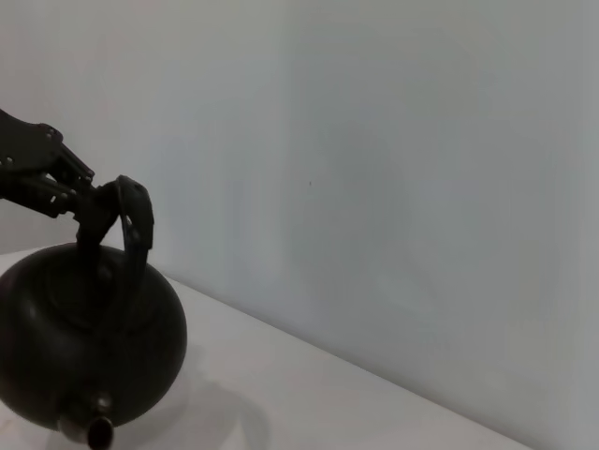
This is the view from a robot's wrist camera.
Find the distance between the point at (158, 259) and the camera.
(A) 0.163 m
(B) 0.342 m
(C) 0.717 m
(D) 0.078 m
(C) 0.717 m
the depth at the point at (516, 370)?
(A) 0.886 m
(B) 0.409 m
(B) 0.409 m
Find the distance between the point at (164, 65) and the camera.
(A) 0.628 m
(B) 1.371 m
(A) 0.628 m
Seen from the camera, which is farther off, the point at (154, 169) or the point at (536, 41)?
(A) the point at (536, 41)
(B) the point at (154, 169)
(B) the point at (154, 169)
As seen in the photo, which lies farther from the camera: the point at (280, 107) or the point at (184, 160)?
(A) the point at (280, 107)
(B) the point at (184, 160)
(B) the point at (184, 160)
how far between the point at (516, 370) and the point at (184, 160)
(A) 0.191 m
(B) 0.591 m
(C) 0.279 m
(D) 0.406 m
(D) 0.406 m
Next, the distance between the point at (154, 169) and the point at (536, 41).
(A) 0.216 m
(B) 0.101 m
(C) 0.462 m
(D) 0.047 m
(C) 0.462 m
